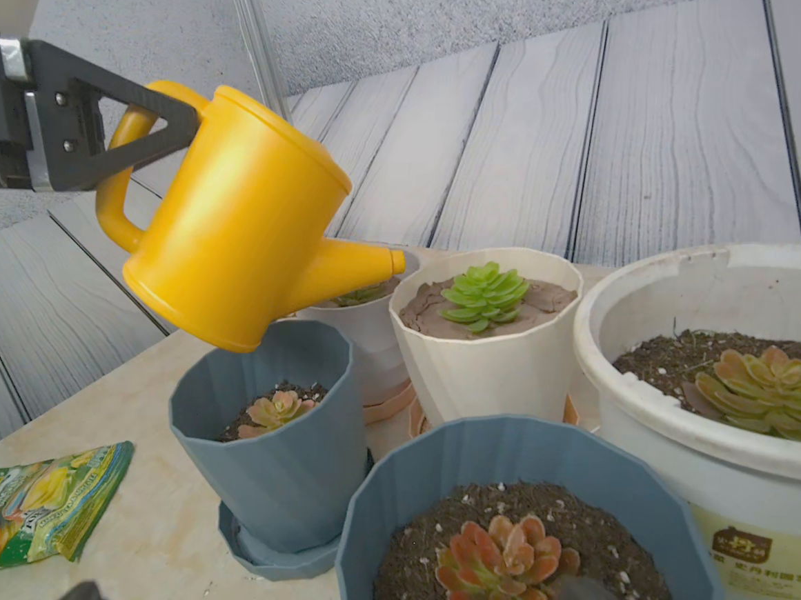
The cream faceted pot at (485, 370) is positioned to the gripper's right.
The forward offset of the large round white pot at (705, 470) from the gripper's fingertips along the tool axis is 0.08m.
Along the gripper's pointing direction, the cream faceted pot at (485, 370) lies ahead of the fingertips by 0.19m.
Measured against the claw, the large round white pot at (705, 470) lies right.
